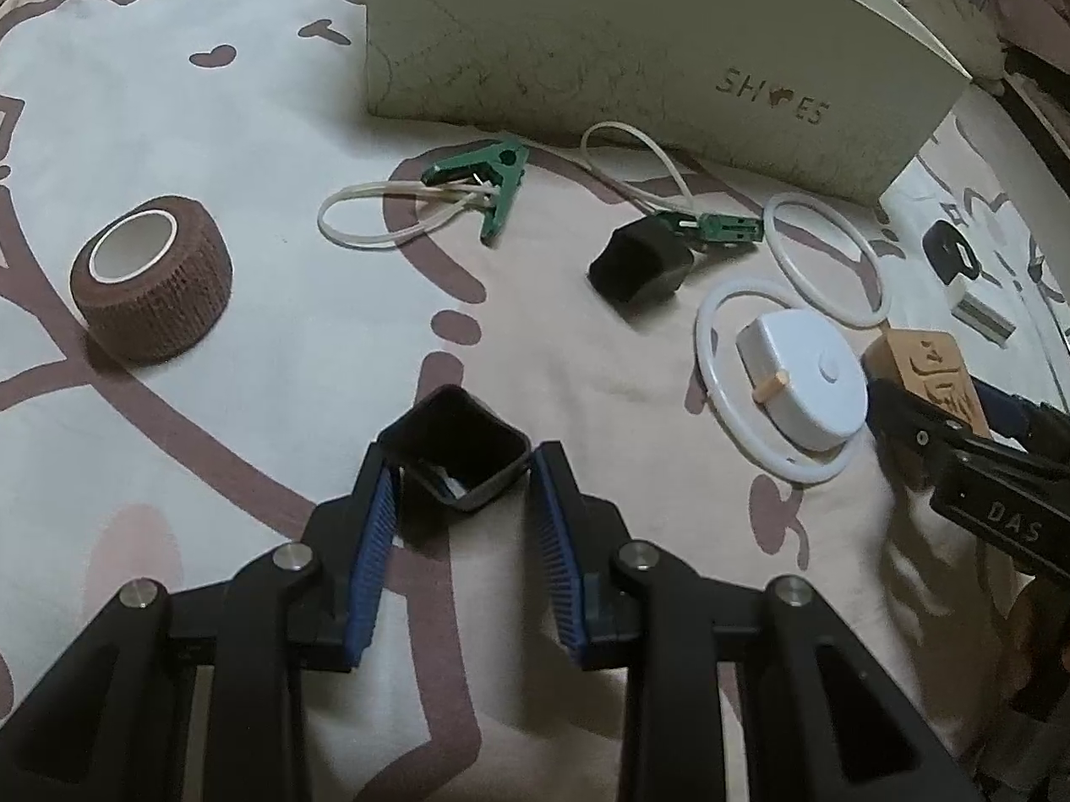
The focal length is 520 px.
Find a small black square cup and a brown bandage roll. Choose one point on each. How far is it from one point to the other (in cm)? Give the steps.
Small black square cup: at (454, 455), depth ≈ 10.7 cm
Brown bandage roll: at (154, 277), depth ≈ 11.4 cm
Offset across the image ≈ 8.5 cm
Depth offset = 11.4 - 10.7 = 0.7 cm
Straight-line distance = √(offset across the image² + depth offset²) = √(8.5² + 0.7²) = 8.5 cm
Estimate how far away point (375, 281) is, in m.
0.156
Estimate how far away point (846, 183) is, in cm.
22.4
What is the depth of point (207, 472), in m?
0.115
